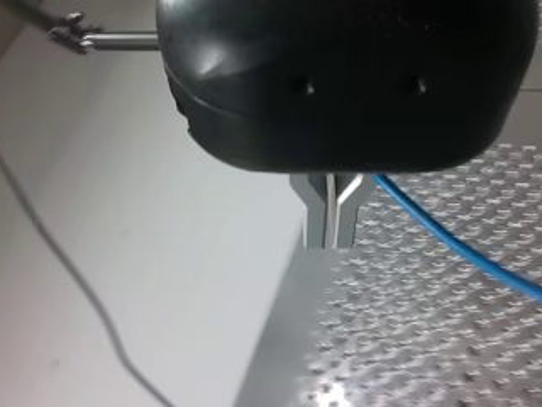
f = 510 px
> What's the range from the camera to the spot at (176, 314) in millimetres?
About 504 millimeters
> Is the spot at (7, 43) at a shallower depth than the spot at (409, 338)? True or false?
False
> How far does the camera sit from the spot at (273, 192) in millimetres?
About 537 millimeters
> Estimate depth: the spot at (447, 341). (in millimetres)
About 384 millimeters
